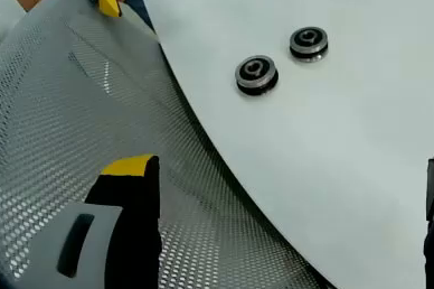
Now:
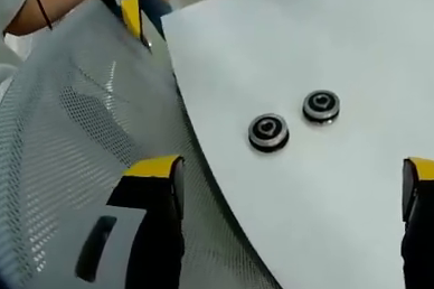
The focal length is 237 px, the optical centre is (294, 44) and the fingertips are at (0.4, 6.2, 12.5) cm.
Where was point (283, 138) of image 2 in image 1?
[272, 78]
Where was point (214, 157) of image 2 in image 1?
[202, 110]
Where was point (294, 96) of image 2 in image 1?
[279, 36]
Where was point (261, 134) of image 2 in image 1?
[248, 76]
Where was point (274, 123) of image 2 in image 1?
[261, 63]
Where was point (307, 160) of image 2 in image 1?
[298, 99]
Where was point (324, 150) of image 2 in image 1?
[316, 87]
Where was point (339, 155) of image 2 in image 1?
[333, 88]
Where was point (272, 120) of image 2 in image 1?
[258, 61]
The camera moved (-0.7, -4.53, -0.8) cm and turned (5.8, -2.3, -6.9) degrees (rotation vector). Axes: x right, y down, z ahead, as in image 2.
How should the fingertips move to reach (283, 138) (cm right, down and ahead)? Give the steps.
Match in image 1: (272, 78)
Lens distortion: too large to triangulate
Depth: about 23.0 cm
Right of the camera: about -1.1 cm
Down from the camera: about 9.7 cm
From the fingertips = (right, down, depth) - fingertips = (-1.1, 9.7, 23.0) - (0.4, 6.2, 12.5) = (-1.5, 3.5, 10.5) cm
Would the fingertips close on that exact spot? no
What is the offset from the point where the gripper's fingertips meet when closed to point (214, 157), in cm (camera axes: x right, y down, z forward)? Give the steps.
Match in image 1: (202, 110)
Lens distortion: too large to triangulate
Depth: about 22.7 cm
Right of the camera: about -8.7 cm
Down from the camera: about 12.3 cm
From the fingertips = (right, down, depth) - fingertips = (-8.7, 12.3, 22.7) - (0.4, 6.2, 12.5) = (-9.1, 6.1, 10.2) cm
Would the fingertips close on that exact spot? no
